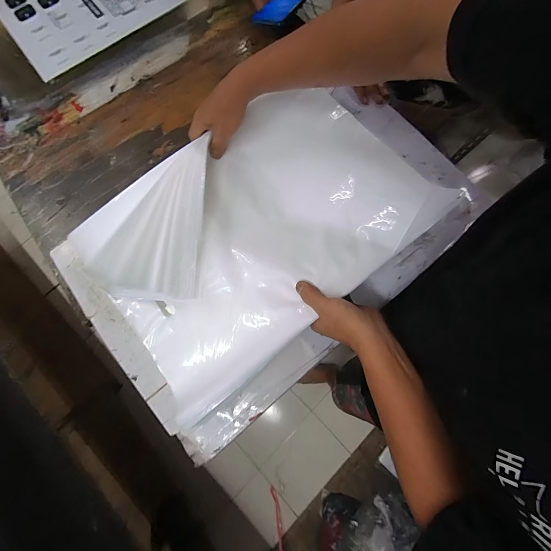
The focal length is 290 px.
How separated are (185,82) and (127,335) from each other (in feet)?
1.736

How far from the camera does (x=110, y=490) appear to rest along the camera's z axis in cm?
106.7

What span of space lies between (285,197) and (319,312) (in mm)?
193

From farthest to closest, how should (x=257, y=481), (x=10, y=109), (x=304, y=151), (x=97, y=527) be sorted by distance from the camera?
1. (x=257, y=481)
2. (x=97, y=527)
3. (x=10, y=109)
4. (x=304, y=151)

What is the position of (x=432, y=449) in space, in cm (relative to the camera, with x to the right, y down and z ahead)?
(14.8, 16.2, 29.0)

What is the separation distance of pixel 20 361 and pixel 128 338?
0.970 meters

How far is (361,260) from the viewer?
404 millimetres

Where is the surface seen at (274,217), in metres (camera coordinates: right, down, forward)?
(-0.002, -0.094, 0.444)

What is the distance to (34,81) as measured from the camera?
1.902 feet

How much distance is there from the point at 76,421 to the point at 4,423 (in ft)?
0.809

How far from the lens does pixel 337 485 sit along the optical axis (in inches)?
43.32

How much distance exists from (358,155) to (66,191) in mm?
548

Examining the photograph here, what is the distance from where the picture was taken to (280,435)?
1.164 meters

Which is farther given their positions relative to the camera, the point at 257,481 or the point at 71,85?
the point at 257,481

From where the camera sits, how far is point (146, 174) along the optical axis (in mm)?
420

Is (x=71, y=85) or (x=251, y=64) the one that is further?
(x=71, y=85)

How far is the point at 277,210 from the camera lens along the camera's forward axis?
445 millimetres

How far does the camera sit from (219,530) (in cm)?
114.4

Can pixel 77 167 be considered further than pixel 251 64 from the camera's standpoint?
Yes

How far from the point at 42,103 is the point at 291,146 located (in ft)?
1.811

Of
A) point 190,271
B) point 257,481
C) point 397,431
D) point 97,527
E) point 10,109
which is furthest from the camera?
point 257,481

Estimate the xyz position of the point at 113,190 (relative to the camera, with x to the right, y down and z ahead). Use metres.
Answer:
(-0.317, -0.169, 0.540)

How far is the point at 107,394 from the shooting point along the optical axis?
1.229m
